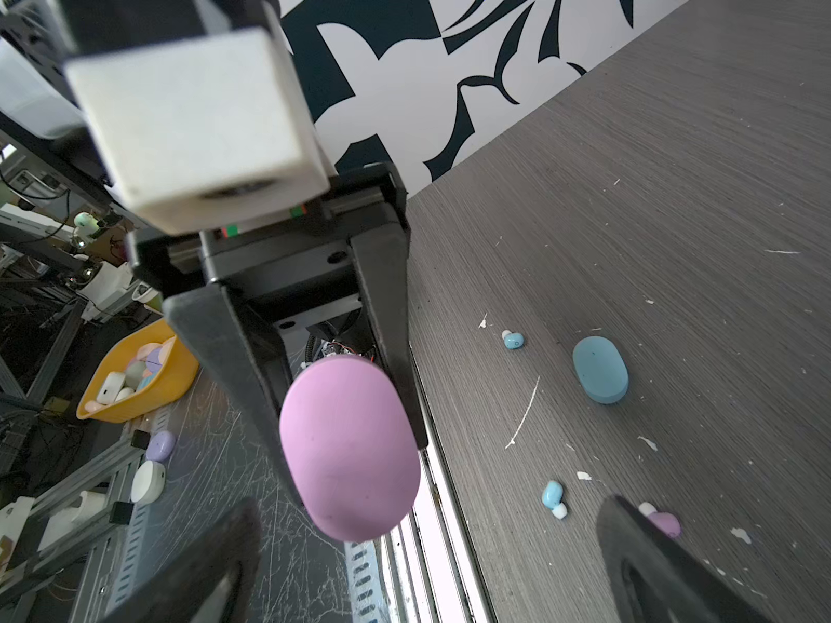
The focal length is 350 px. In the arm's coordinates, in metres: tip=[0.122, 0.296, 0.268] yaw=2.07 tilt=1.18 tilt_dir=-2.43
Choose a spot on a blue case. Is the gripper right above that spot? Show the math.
Blue case: pixel (600, 369)
Spot straight below the gripper: (580, 576)
Gap right in the picture ≈ 0.056 m
Gap up in the picture ≈ 0.142 m
Picture right, in the arm's axes = (cos(yaw), sin(yaw)) = (cos(2.07), sin(2.07)) = (-0.479, 0.878)
Picture up, in the arm's axes = (-sin(yaw), cos(yaw)) = (-0.878, -0.479)
Move = gap right × picture right + gap up × picture up = 0.056 × (-0.479, 0.878) + 0.142 × (-0.878, -0.479) = (-0.151, -0.019) m
Target = tip + move = (0.122, 0.296) + (-0.151, -0.019) = (-0.029, 0.277) m
Length of the move = √((-0.151)² + (-0.019)²) = 0.152 m
Lined up (within 0.02 m)? 0.152 ≥ 0.02, so no
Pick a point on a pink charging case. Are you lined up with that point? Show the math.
Pink charging case: pixel (349, 448)
Spot straight below the gripper: (580, 576)
Gap right in the picture ≈ -0.028 m
Gap up in the picture ≈ 0.018 m
Picture right, in the arm's axes = (cos(yaw), sin(yaw)) = (cos(2.07), sin(2.07)) = (-0.479, 0.878)
Picture up, in the arm's axes = (-sin(yaw), cos(yaw)) = (-0.878, -0.479)
Move = gap right × picture right + gap up × picture up = -0.028 × (-0.479, 0.878) + 0.018 × (-0.878, -0.479) = (-0.002, -0.033) m
Target = tip + move = (0.122, 0.296) + (-0.002, -0.033) = (0.120, 0.263) m
Length of the move = √((-0.002)² + (-0.033)²) = 0.033 m
Lined up (within 0.02 m)? 0.033 ≥ 0.02, so no
